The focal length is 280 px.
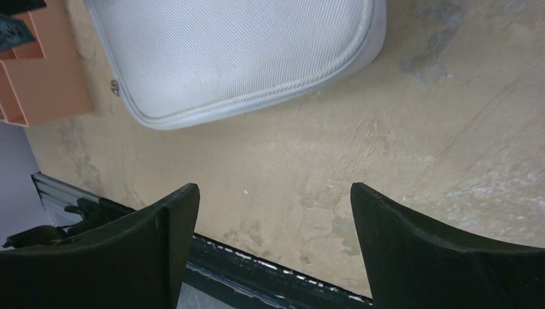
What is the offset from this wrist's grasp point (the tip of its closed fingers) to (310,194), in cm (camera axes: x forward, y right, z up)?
(15.0, 3.6, -2.3)

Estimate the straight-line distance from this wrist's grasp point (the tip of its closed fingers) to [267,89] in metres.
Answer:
0.06

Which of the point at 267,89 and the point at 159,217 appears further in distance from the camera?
the point at 267,89

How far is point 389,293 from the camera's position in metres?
0.10

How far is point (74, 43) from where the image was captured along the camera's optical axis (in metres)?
0.40

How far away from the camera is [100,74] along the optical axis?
1.306 ft

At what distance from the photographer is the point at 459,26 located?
0.620 ft

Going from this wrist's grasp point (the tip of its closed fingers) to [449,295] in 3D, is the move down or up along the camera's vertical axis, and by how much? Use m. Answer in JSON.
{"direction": "down", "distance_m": 0.017}

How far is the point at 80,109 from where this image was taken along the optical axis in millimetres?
419

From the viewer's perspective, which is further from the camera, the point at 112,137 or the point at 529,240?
the point at 112,137

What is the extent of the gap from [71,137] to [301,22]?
53.6cm

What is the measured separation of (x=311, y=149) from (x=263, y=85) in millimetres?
122

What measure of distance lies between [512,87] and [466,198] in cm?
9.0

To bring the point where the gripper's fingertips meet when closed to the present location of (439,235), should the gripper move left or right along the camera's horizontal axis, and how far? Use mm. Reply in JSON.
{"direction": "right", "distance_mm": 47}

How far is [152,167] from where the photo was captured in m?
0.42

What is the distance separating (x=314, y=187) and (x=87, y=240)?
23.7cm

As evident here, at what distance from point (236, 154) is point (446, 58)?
225 mm

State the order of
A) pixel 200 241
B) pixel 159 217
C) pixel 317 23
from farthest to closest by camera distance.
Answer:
pixel 200 241 > pixel 317 23 > pixel 159 217

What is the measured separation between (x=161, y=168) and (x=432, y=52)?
36.4 centimetres

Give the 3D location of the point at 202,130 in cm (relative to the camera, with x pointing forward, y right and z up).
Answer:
(34.1, -9.2, 3.5)

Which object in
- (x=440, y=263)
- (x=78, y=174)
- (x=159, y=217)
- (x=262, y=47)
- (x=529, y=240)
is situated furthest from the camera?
(x=78, y=174)

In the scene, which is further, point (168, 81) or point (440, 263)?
point (168, 81)

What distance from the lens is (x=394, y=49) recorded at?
8.37 inches

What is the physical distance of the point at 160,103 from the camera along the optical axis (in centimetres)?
22.2

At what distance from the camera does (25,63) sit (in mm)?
355

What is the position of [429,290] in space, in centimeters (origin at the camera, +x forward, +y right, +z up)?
(7.3, 4.0, -3.5)

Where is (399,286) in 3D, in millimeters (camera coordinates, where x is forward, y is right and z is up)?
(92, 40, -42)
